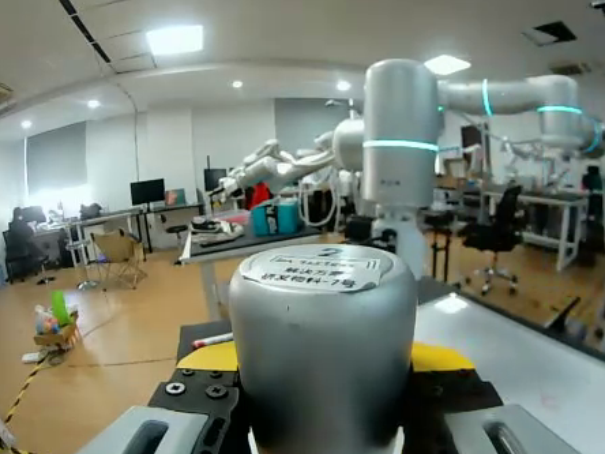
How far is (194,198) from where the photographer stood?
4687mm

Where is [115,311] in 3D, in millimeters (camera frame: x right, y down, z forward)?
(-1868, 830, 2330)

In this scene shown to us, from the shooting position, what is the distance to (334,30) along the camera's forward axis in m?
2.657

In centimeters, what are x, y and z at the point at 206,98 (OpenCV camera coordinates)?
(-168.9, -216.5, 441.7)

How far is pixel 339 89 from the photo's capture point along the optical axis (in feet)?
15.147

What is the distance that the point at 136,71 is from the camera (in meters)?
2.850

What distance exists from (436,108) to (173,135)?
4.928 meters

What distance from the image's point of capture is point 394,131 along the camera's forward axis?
1.026 ft

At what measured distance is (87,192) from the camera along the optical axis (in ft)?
12.874

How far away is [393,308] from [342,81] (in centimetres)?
477.3

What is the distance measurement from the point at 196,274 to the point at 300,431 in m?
3.548

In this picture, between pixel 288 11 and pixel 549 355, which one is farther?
pixel 288 11

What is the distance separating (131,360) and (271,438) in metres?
2.119

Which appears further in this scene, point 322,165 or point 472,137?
point 472,137

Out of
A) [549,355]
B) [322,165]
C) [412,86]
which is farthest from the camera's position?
[322,165]

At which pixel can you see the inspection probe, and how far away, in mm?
(322, 306), 64 mm

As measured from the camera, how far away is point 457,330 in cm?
48.5

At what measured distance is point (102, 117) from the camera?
12.782ft
